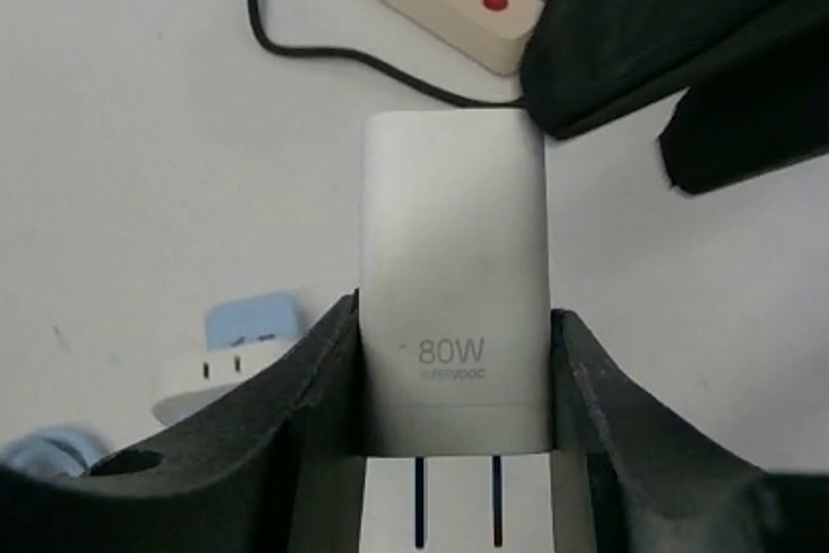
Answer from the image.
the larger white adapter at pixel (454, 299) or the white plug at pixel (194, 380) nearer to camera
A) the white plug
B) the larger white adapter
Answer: B
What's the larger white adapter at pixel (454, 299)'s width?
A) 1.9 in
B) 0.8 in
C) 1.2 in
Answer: C
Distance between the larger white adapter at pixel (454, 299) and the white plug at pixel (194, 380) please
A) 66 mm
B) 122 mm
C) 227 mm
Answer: C
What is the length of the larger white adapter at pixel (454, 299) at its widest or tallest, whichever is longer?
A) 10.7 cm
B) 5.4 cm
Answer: B
